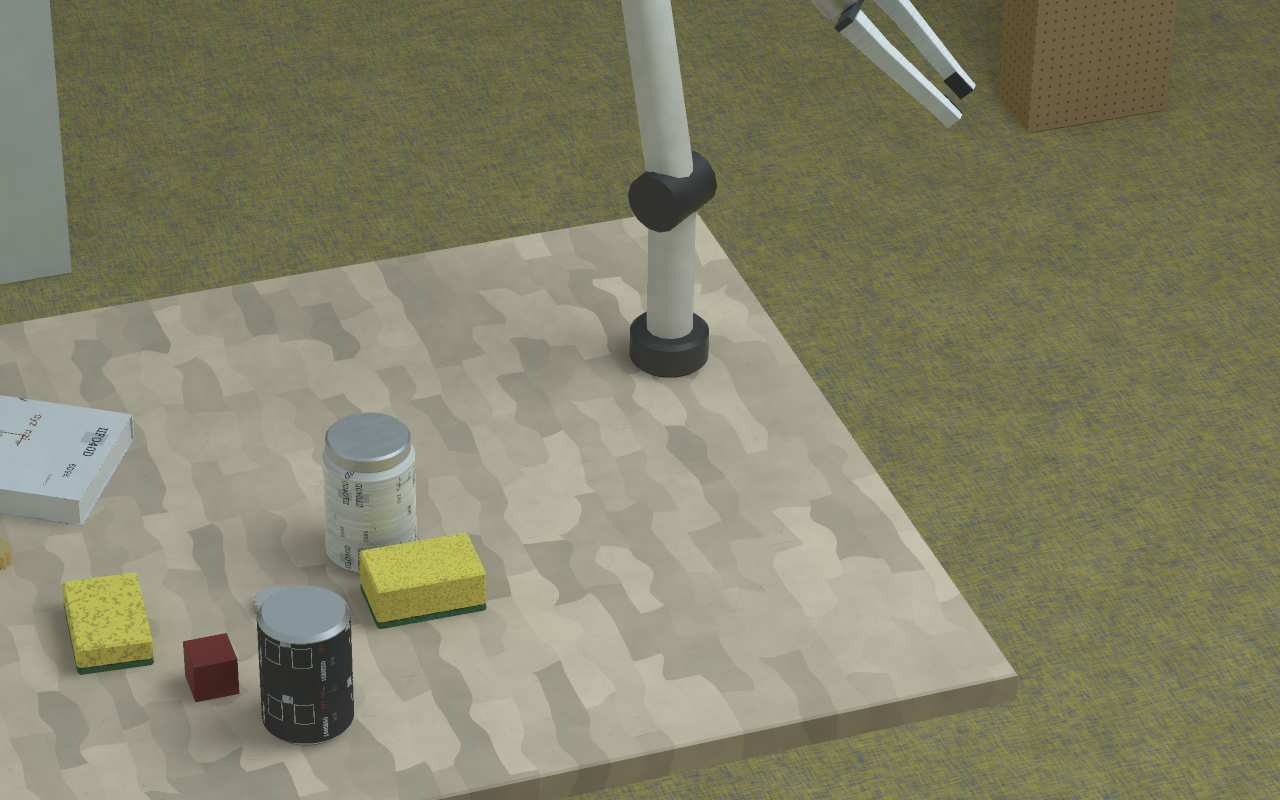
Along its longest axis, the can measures 0.13 metres.
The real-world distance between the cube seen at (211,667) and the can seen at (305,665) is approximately 0.11 metres.
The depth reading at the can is 3.01 metres.
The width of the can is 0.07 metres.
